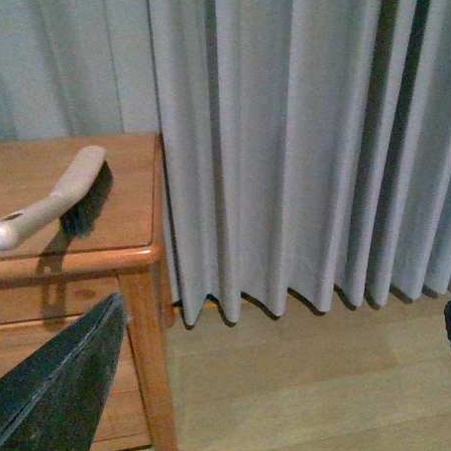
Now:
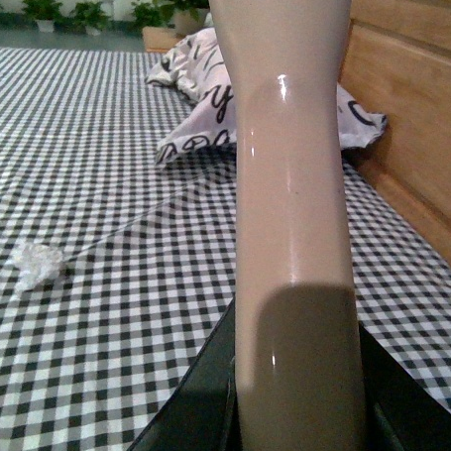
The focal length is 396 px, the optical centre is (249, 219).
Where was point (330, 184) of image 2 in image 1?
moved
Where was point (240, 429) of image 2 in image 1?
moved
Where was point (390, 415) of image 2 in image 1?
on the gripper
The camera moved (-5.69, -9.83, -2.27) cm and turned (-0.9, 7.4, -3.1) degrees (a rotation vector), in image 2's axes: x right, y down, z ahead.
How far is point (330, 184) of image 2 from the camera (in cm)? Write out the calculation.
Same point in image 1: it moved, so can't triangulate
Depth: about 8.2 cm
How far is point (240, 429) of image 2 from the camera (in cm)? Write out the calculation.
Same point in image 1: it moved, so can't triangulate
Depth: about 6.8 cm
